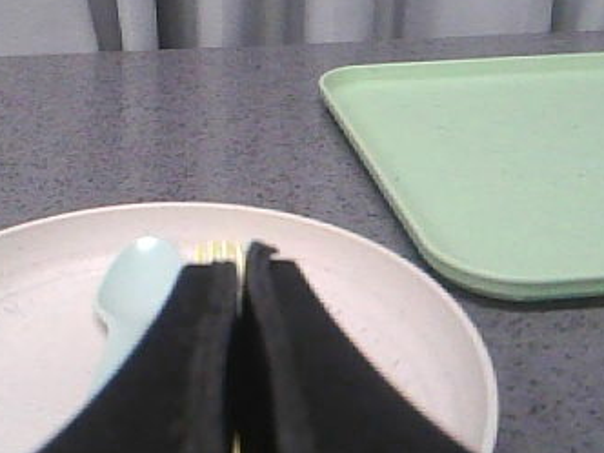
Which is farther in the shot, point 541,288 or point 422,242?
point 422,242

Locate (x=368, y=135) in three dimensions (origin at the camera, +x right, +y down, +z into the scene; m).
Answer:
(0.037, -0.050, 0.492)

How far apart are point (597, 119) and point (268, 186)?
203 mm

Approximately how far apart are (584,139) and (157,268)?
0.869 feet

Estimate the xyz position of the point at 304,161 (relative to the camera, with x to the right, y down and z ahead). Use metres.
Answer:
(0.002, -0.034, 0.468)

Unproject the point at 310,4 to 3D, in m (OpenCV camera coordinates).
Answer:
(0.007, -0.168, 0.666)

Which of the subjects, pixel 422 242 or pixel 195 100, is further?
pixel 195 100

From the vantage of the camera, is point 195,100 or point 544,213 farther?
point 195,100

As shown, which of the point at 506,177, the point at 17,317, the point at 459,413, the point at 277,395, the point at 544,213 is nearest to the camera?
the point at 277,395

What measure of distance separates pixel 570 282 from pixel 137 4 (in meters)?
0.40

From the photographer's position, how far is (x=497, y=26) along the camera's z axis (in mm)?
698

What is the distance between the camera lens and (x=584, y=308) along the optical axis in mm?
349

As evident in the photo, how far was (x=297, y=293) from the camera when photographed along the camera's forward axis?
113 millimetres

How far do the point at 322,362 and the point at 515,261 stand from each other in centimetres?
29.3

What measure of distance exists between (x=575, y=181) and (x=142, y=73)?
29.3 centimetres

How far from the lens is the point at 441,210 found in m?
0.41

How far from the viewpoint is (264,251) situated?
0.423 feet

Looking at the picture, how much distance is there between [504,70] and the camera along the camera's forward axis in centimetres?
58.2

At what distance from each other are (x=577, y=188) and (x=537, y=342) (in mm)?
131

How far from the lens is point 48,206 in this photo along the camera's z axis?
41.6 centimetres

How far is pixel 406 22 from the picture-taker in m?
0.69

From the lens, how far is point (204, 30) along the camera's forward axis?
25.89 inches

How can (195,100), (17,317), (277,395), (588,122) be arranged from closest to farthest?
(277,395) → (17,317) → (588,122) → (195,100)
